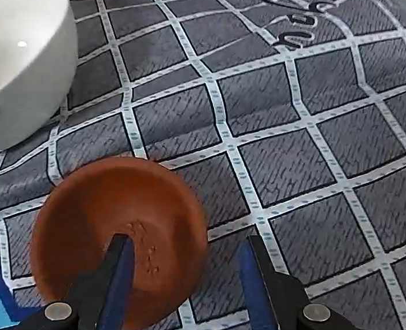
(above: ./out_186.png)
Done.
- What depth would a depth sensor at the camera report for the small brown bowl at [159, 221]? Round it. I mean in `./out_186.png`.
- Approximately 14 centimetres
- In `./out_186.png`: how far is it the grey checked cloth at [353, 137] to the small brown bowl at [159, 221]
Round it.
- Approximately 10 centimetres
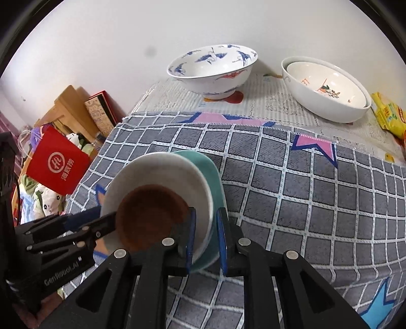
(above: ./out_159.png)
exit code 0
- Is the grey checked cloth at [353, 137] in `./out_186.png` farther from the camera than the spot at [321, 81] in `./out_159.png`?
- Nope
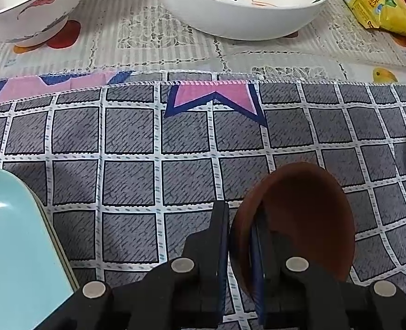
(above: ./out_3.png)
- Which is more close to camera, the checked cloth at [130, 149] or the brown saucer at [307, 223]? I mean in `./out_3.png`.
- The brown saucer
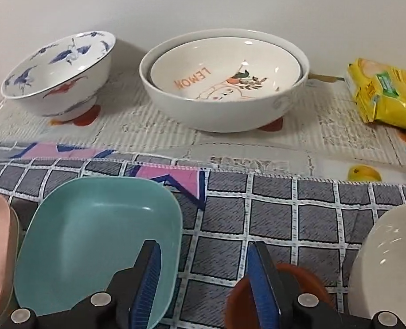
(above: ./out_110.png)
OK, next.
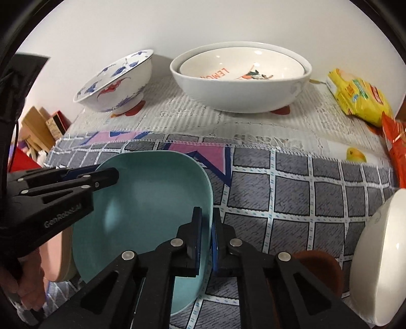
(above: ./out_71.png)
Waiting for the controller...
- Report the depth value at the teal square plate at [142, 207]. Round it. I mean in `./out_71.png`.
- Approximately 14 centimetres
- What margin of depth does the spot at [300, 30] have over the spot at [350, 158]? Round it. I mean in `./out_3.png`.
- Approximately 7 centimetres
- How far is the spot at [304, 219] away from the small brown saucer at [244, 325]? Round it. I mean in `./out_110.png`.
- Approximately 11 centimetres
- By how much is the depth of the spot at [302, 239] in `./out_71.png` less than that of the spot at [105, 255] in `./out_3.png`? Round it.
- 7 centimetres
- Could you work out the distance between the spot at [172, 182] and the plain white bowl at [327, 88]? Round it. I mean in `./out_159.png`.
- Approximately 38 centimetres
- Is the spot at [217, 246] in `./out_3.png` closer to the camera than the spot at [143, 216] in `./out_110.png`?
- Yep
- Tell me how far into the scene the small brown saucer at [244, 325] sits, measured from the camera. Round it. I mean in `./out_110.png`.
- Approximately 15 centimetres
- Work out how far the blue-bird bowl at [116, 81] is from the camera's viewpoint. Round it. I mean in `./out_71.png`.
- Approximately 17 centimetres
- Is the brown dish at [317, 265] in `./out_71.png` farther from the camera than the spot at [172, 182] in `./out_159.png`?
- Nope
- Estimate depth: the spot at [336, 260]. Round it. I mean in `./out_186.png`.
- Approximately 14 centimetres
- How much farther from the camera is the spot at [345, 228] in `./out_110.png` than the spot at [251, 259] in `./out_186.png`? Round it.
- 11 centimetres
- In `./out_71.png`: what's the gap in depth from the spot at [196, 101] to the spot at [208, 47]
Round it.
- Approximately 3 centimetres
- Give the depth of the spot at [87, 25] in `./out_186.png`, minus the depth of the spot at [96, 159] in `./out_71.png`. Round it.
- 6 centimetres
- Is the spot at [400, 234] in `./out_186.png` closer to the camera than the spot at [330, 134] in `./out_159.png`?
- Yep
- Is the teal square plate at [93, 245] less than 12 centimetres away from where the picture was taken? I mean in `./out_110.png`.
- Nope
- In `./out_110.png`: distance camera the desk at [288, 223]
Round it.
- Approximately 22 centimetres
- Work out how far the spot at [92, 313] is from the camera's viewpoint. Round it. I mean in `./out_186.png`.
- Approximately 7 centimetres
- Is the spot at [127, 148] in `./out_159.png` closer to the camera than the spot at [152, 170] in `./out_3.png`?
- Nope
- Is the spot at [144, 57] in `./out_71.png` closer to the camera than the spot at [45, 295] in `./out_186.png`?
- Nope
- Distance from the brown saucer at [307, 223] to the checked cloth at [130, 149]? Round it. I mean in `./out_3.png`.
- Approximately 13 centimetres
